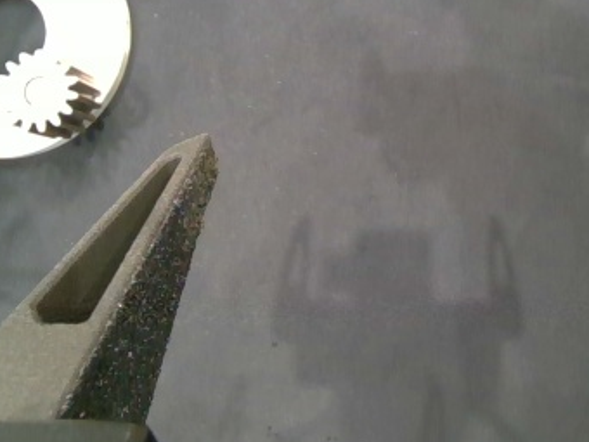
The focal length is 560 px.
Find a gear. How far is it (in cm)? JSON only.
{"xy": [51, 89], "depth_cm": 28.6}
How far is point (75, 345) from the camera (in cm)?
7.4
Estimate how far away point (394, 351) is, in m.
0.30
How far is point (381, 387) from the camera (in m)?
0.30
